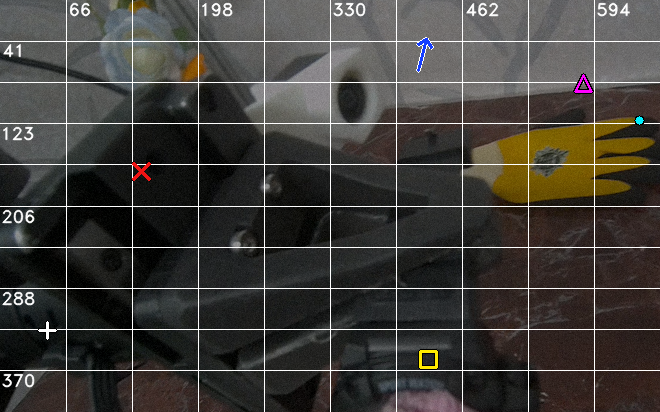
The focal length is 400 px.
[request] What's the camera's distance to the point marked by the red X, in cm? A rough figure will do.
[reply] 11cm, roughly.
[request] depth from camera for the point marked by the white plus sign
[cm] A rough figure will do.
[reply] 15cm or so.
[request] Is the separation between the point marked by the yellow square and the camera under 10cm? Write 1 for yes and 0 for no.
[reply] 1
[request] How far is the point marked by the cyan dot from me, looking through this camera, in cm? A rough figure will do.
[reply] Somewhere near 38cm.
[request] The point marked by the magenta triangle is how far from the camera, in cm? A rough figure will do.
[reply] Roughly 52cm from the viewpoint.
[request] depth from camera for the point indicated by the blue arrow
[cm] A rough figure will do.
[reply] Somewhere near 62cm.
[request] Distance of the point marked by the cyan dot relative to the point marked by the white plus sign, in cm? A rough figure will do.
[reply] ~50cm
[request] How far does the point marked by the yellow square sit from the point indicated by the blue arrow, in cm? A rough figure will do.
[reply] Best guess: 62cm.
